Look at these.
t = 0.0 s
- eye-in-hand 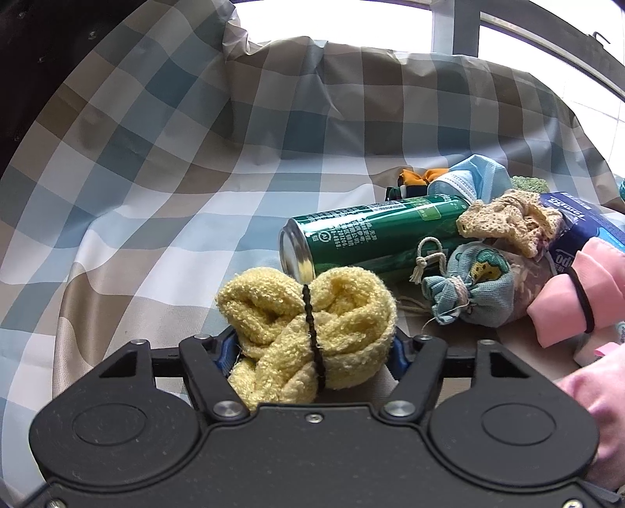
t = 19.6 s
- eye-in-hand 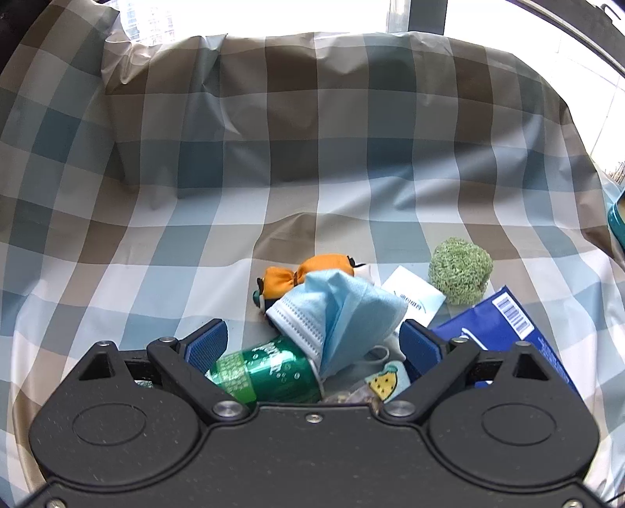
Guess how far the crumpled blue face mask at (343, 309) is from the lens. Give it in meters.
In this image, the depth of the crumpled blue face mask at (343, 309) is roughly 0.179 m.
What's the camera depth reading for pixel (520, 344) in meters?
The depth at pixel (520, 344) is 0.082 m.
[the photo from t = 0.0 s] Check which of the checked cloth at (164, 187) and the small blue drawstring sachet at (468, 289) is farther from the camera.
From the camera's viewpoint, the farther of the checked cloth at (164, 187) and the small blue drawstring sachet at (468, 289) is the checked cloth.
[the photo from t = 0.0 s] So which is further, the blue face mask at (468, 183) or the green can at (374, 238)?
Comparing the green can at (374, 238) and the blue face mask at (468, 183), the more distant object is the blue face mask.
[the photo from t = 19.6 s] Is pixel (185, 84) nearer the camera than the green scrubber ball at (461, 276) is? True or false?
False
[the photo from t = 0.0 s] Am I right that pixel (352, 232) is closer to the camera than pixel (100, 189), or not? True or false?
True
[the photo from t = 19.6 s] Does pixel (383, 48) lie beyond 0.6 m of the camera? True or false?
False
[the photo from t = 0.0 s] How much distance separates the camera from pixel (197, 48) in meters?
Relative to the camera, pixel (197, 48) sits at a depth of 0.344 m.
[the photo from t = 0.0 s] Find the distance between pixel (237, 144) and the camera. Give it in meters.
The camera sees pixel (237, 144) at a depth of 0.412 m.
